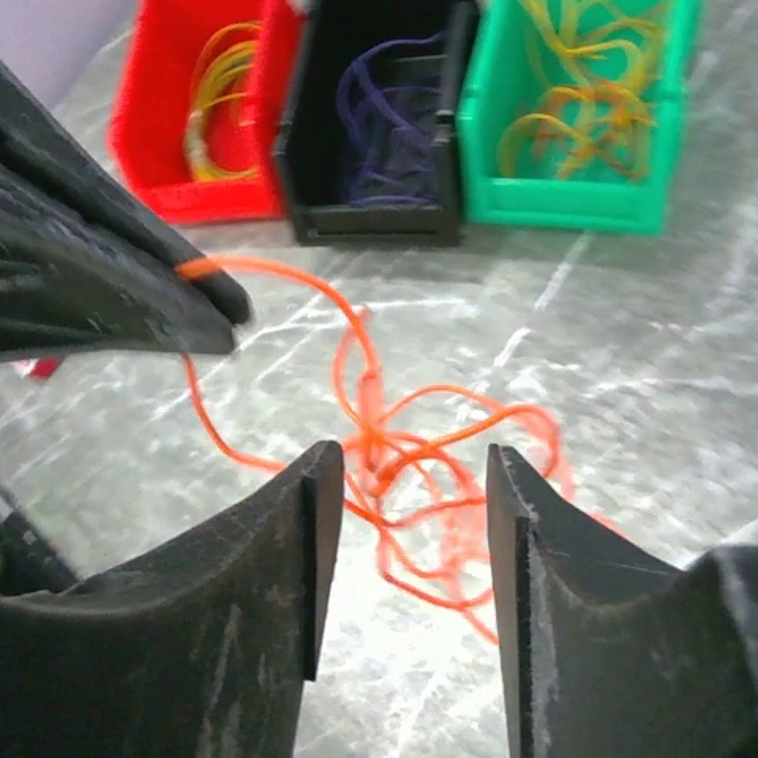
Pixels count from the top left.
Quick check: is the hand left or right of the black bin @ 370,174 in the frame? right
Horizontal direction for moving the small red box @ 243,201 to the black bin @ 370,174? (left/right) right
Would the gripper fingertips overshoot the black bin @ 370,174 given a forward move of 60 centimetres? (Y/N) Y
